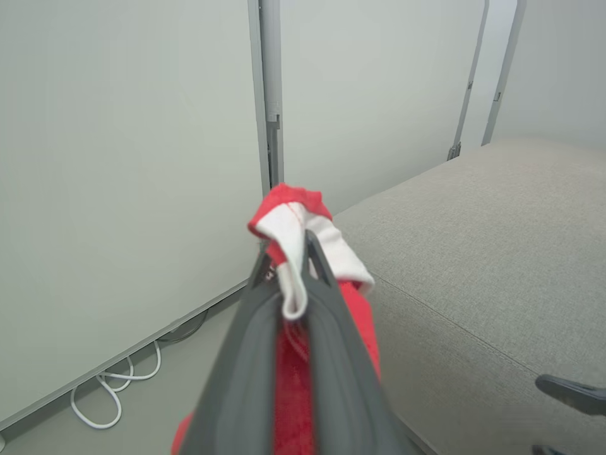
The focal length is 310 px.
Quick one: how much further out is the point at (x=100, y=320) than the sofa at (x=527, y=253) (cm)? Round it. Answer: 14
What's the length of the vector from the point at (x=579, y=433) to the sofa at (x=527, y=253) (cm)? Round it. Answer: 24
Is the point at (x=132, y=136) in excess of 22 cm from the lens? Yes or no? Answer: Yes
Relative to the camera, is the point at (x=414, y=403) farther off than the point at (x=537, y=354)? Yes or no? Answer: Yes
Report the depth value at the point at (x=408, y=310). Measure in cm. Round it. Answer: 44
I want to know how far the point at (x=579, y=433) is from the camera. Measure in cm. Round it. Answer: 30
